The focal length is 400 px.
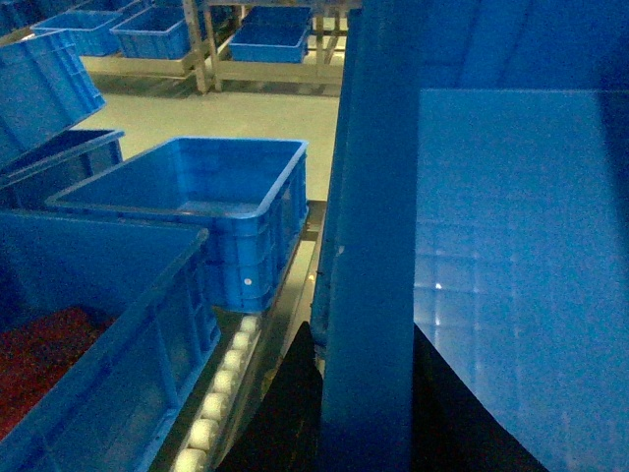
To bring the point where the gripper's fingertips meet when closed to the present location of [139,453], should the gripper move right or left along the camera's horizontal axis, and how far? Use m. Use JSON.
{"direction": "left", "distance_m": 0.187}

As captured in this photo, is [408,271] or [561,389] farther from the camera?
[561,389]

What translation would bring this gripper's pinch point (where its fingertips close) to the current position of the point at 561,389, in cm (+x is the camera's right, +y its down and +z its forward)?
(11.7, 5.4, 10.8)

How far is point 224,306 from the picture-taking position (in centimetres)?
59.6

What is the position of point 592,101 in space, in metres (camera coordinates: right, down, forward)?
(0.186, -0.099, 0.275)

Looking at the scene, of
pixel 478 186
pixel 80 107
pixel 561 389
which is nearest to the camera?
pixel 561 389

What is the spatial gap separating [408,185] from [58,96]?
925 millimetres

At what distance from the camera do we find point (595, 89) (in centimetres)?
27.4

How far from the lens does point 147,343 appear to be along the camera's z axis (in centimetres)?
37.5

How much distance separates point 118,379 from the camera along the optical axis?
1.089ft

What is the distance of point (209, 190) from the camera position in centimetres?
95.5

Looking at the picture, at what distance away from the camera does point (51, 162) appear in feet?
2.431

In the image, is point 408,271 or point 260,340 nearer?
point 408,271

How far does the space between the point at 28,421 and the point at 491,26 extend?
14.65 inches

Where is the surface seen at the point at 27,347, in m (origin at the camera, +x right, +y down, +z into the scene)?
(-0.371, 0.130, 0.495)

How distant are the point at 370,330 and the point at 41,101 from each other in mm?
908

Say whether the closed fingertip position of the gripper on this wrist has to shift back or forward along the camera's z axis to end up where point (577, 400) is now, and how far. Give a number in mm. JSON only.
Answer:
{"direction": "forward", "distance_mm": 110}

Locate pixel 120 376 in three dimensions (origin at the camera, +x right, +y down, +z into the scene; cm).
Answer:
(-17.2, 11.2, 33.5)

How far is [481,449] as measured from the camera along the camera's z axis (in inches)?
2.47

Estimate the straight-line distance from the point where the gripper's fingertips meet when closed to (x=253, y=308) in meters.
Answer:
0.511

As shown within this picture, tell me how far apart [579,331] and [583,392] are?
0.032 meters

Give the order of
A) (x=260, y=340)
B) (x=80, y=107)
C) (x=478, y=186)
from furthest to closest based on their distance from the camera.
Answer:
(x=80, y=107) → (x=260, y=340) → (x=478, y=186)

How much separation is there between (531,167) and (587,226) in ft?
0.160

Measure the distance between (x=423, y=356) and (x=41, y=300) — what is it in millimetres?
667

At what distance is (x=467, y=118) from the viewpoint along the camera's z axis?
0.265 m

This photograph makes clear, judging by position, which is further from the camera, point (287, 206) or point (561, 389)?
point (287, 206)

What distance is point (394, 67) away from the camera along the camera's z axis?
0.299 ft
